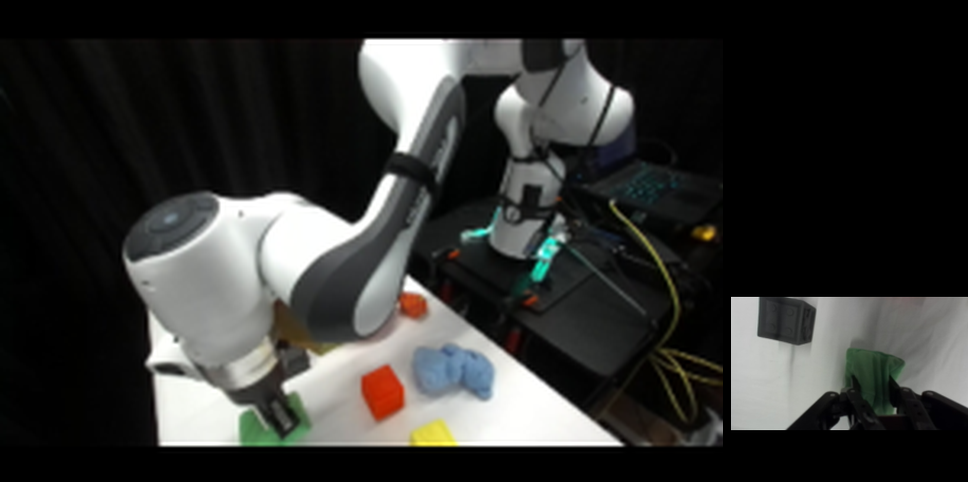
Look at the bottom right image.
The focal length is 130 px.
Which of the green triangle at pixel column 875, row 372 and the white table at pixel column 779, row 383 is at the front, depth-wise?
the green triangle
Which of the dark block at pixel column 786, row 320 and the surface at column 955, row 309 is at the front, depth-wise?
the dark block at pixel column 786, row 320
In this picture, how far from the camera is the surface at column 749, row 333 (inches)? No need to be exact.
about 9 in
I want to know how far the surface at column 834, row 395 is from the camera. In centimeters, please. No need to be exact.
about 11 cm
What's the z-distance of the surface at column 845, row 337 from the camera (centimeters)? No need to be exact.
about 21 cm
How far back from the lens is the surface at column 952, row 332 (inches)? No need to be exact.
about 8 in
